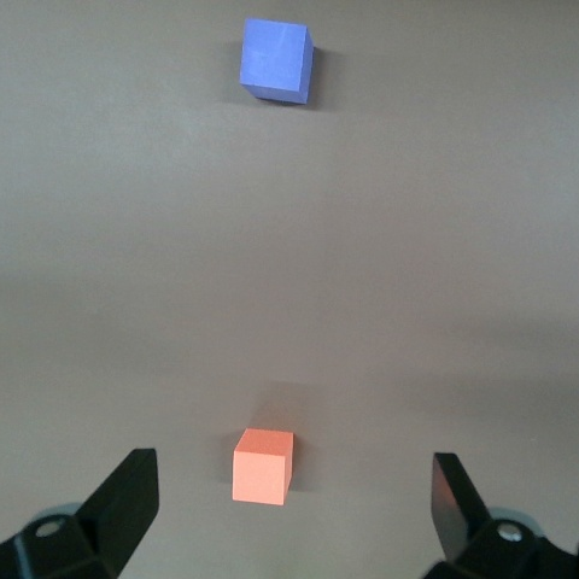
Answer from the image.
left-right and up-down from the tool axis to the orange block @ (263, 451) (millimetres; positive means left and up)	+63, -169
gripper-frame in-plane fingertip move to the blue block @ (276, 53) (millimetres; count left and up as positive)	+37, +253
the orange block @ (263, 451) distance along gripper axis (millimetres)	360
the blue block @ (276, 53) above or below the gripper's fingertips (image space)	above
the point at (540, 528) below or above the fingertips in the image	below
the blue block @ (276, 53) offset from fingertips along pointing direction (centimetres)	31
